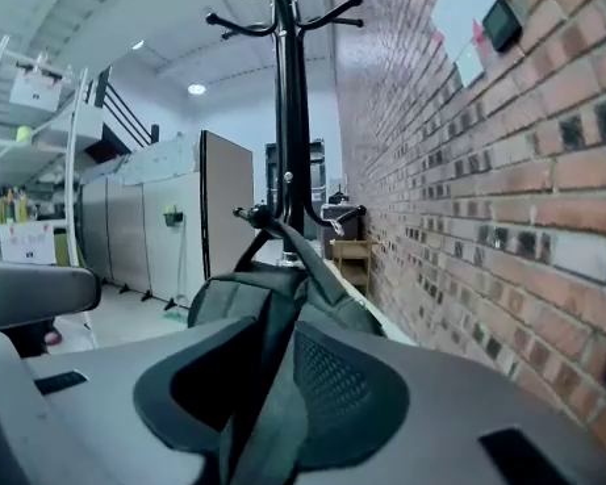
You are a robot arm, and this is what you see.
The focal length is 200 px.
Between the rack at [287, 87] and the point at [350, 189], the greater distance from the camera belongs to the point at [350, 189].
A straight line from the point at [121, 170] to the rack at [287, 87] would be 2.72 meters long.
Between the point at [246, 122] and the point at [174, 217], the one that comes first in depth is the point at [174, 217].
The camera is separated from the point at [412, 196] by 0.87 meters.
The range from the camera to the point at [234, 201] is 1.98 meters.
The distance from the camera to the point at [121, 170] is 1.74 meters.
